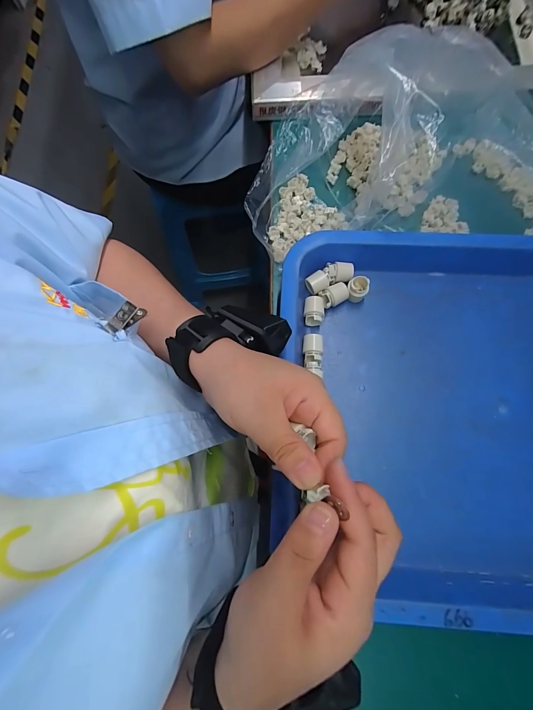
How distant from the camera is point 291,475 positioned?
17.5 cm

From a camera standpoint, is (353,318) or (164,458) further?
(353,318)

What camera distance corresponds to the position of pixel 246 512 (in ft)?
0.99

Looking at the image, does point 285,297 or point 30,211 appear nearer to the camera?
point 30,211

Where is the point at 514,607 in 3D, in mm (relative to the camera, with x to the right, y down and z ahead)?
(191, 195, 238)

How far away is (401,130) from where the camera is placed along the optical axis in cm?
27.7

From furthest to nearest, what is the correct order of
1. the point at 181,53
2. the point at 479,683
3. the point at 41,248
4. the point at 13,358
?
the point at 181,53, the point at 479,683, the point at 41,248, the point at 13,358

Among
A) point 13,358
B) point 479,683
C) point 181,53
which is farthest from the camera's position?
point 181,53

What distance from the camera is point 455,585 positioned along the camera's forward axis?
0.844ft

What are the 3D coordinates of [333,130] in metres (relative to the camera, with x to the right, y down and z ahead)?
(0.077, -0.257, 0.353)

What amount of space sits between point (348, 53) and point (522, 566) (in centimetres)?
50.7

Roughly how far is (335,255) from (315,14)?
1.114ft

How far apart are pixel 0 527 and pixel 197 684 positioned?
0.14 m

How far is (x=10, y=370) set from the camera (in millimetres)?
145

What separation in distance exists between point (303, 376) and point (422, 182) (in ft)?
1.06

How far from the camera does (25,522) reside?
14.7 cm

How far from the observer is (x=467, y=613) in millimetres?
236

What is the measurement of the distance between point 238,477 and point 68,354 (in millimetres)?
216

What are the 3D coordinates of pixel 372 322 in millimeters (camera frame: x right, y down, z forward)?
(114, -35, 331)

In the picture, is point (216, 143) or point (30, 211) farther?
point (216, 143)

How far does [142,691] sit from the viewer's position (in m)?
0.15

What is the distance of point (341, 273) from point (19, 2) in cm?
242.6

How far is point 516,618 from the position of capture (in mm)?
234
